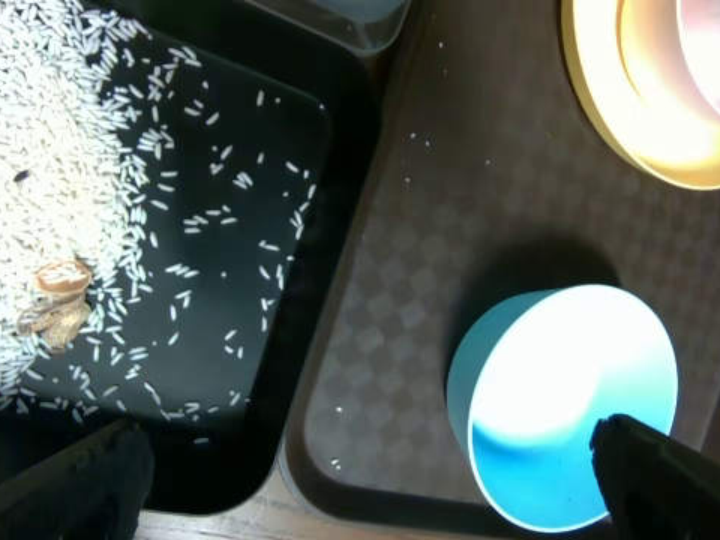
Identify whichever of the surface at x=536, y=138 and the surface at x=270, y=39 lies farther from the camera. Answer in JSON. Answer: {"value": "surface at x=536, y=138"}
Estimate how far from the lens the surface at x=705, y=110 is. Measure in centimeters. Answer in JSON. Answer: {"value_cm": 24}
How far is the black tray at x=320, y=194 from where the picture was taken (centimeters)? Answer in JSON. Answer: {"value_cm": 22}
